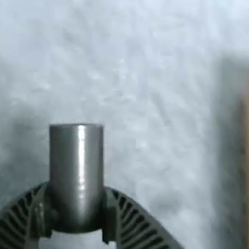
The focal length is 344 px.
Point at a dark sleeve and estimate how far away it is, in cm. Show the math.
Pixel: (75, 172)
Edges: (76, 124), (76, 233)
Size in pixels = 233 - 124 = 109 px
True size: about 3.6 cm
Distance from the camera = focal length * true size / size in pixels = 344 * 3.6 / 109 = 11.4 cm
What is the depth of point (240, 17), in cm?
25.5
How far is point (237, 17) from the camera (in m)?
0.255
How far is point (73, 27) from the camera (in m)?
0.224
